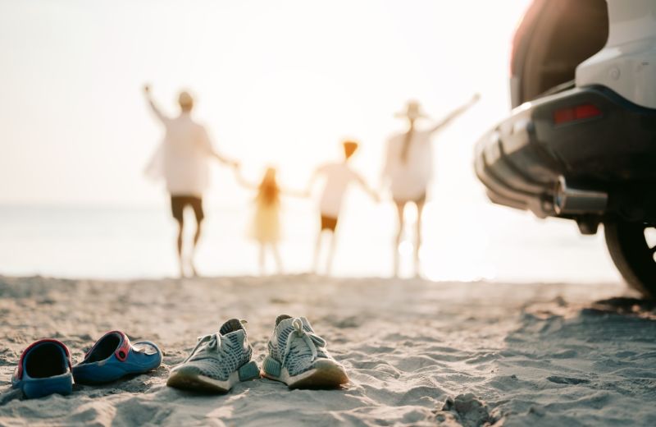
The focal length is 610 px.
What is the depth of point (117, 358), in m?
2.693
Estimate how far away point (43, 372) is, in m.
2.488
